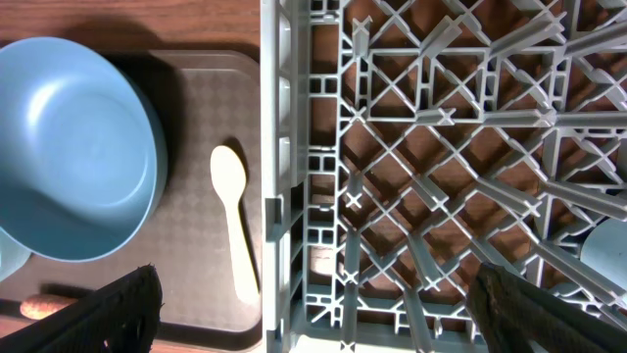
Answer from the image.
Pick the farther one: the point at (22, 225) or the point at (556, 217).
The point at (22, 225).
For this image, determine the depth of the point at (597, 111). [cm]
24.7 cm.
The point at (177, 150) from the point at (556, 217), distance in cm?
34.8 cm.
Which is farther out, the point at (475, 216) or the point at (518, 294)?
The point at (475, 216).
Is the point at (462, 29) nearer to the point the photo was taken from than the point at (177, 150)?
Yes.
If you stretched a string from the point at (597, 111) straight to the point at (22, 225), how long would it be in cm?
52.7 cm.
